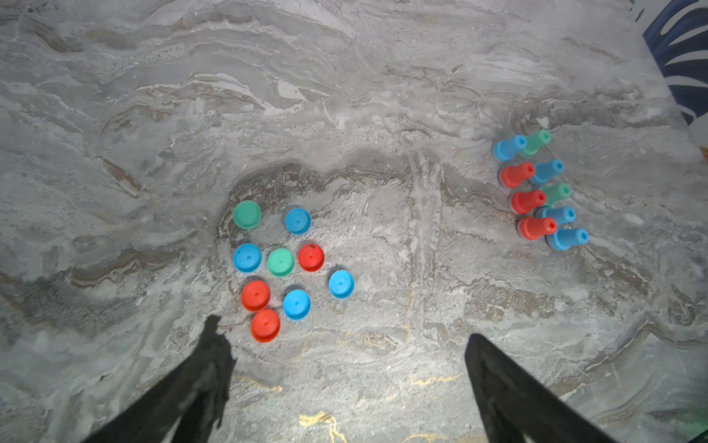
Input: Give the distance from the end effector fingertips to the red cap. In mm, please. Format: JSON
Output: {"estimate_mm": 165}
